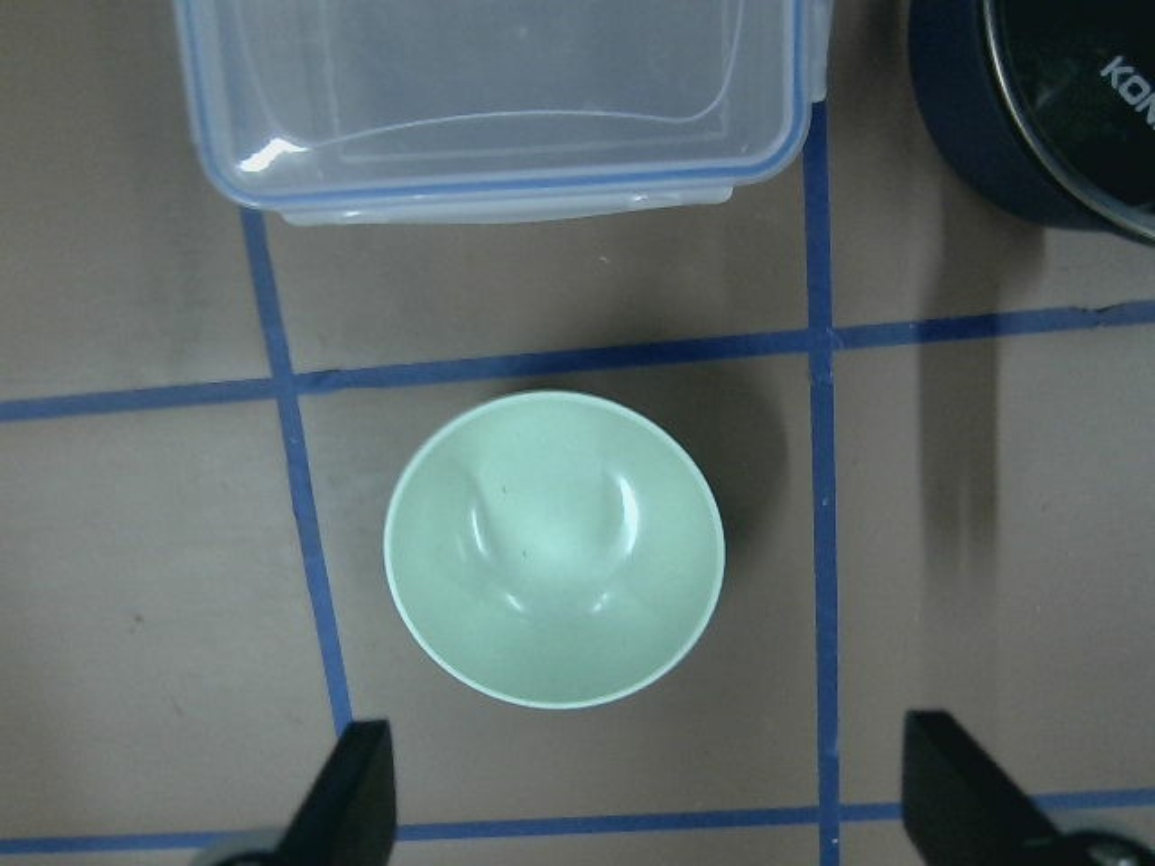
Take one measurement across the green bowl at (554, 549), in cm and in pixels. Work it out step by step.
True size ≈ 13.3 cm
Opposite edges: (385, 550), (722, 550)
Size in pixels = 722 - 385 = 337 px
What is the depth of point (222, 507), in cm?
39.0
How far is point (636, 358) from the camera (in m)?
0.36
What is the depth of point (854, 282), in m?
0.35
